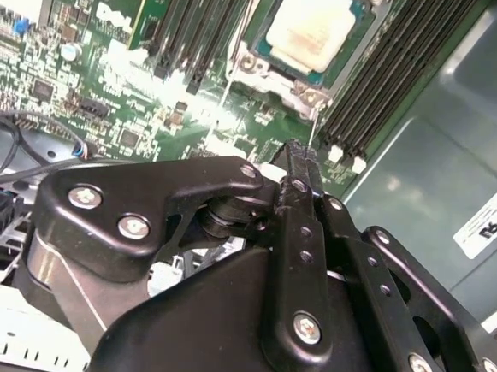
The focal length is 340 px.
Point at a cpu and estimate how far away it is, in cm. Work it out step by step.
Position in the image: (312, 26)
Endpoints: (279, 9), (342, 44)
Apparent size = √((342 − 279)² + (44 − 9)²) = 72 px
Real size ≈ 4.3 cm
Depth = focal length × real size ÷ apparent size = 340 × 4.3 ÷ 72 = 20.3 cm
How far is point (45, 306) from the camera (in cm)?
7.6
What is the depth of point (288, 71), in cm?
21.4
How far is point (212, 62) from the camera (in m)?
0.212
